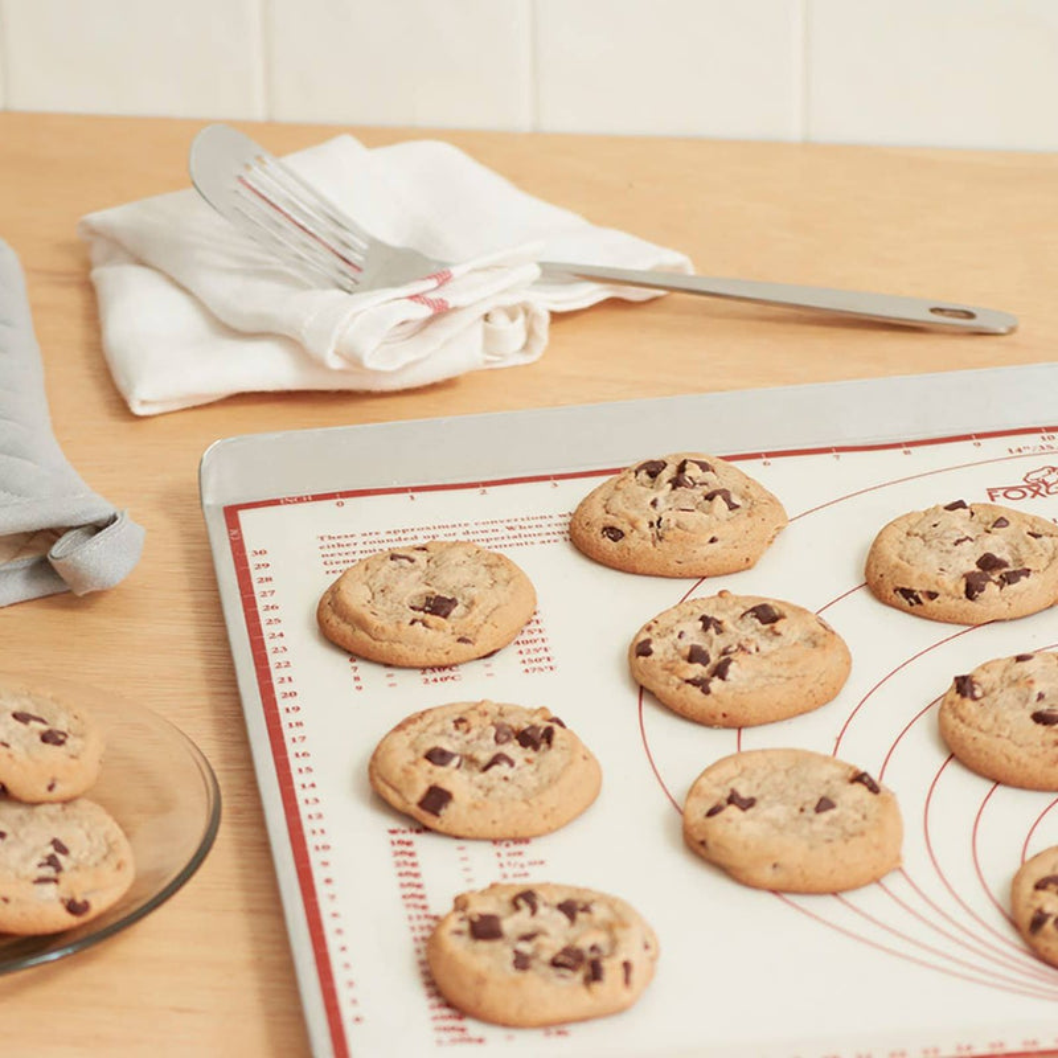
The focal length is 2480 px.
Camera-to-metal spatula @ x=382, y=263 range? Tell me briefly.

Around 102.8 cm.

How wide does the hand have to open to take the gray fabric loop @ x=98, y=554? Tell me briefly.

About 2.3 cm, judging by the image.

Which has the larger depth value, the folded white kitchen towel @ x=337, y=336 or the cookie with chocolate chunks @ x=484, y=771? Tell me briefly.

The folded white kitchen towel.

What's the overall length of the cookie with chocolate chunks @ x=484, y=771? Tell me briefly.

Looks like 7.1 cm.

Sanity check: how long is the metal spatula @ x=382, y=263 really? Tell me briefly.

That's around 33.8 cm.

